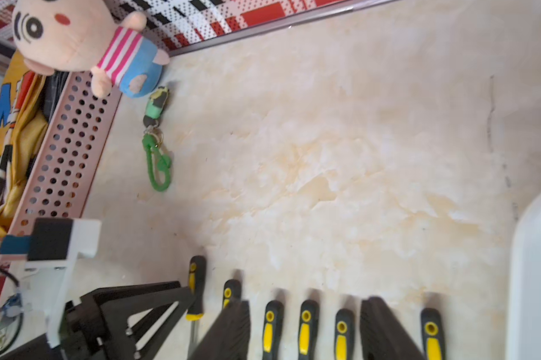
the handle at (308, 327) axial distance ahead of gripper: 10.1 centimeters
